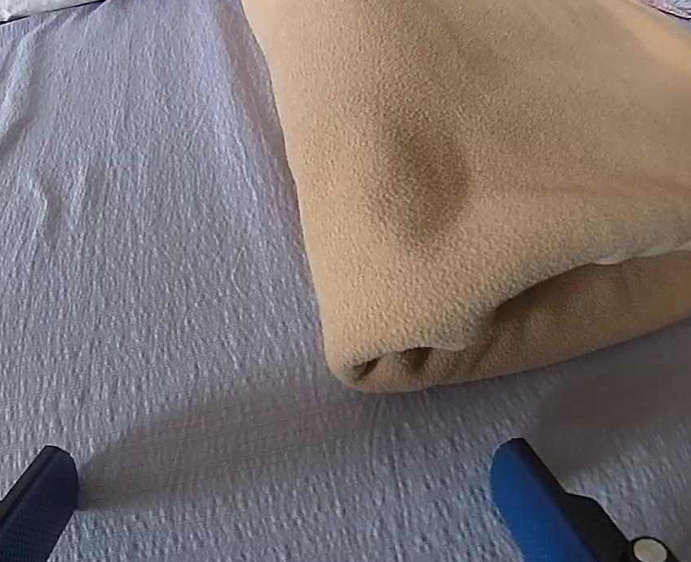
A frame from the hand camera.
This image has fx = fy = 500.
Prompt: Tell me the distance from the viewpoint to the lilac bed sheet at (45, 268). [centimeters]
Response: 13.4 centimeters

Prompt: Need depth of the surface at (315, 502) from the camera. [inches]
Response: 4.1 inches

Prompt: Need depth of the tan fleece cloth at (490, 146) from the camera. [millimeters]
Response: 116 millimeters

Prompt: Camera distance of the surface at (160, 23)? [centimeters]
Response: 23.8 centimeters

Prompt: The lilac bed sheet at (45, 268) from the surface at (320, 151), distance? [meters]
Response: 0.093 meters

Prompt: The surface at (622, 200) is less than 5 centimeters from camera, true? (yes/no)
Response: No

